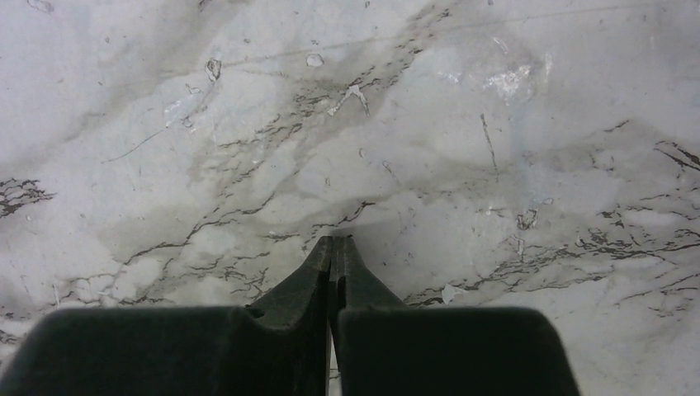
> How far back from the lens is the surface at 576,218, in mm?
Close to 136 mm.
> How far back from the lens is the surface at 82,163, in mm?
Close to 160 mm.
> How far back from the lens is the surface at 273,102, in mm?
Close to 142 mm.
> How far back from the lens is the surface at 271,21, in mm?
Close to 135 mm.
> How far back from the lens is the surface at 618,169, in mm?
Close to 130 mm.
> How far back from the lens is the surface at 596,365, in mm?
Close to 149 mm.
